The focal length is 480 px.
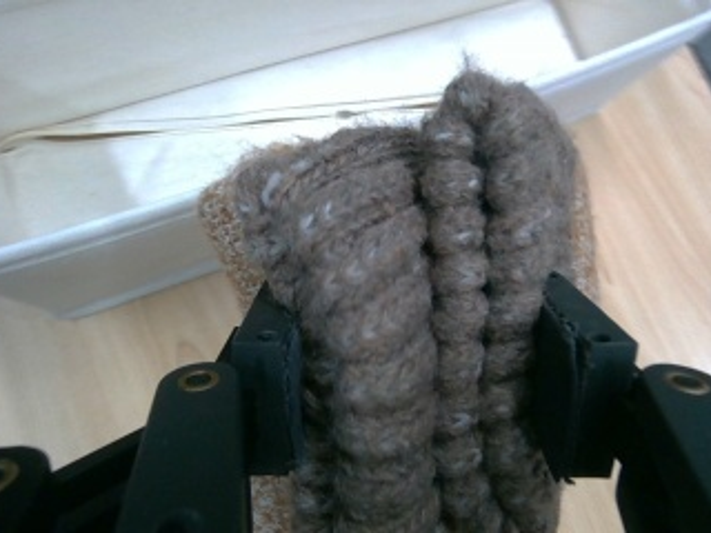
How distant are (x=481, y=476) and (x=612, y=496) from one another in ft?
0.956

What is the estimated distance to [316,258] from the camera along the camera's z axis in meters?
0.077

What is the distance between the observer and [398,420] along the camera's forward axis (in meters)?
0.077

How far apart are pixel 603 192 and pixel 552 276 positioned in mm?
307

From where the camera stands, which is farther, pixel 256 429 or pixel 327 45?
pixel 327 45

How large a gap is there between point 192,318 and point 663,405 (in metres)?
0.247

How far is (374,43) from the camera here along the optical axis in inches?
12.53

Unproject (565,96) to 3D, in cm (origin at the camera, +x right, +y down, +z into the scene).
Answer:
(11.8, -9.5, 26.7)

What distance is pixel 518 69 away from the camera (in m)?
0.340

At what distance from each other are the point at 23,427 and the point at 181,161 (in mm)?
158

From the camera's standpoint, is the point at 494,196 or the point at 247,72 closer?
the point at 494,196

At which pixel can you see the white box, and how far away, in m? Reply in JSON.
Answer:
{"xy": [54, 260], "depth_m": 0.177}

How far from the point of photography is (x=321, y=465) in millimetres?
85

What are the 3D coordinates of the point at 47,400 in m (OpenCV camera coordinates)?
(-0.156, 0.068, 0.247)

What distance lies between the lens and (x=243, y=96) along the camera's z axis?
29.0 centimetres

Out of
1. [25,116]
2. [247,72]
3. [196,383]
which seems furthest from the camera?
[247,72]

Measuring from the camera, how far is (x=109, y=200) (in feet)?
0.863

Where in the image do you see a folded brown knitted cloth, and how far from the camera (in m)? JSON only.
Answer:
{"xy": [421, 276], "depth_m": 0.081}

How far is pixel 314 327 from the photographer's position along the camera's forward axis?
0.261 ft
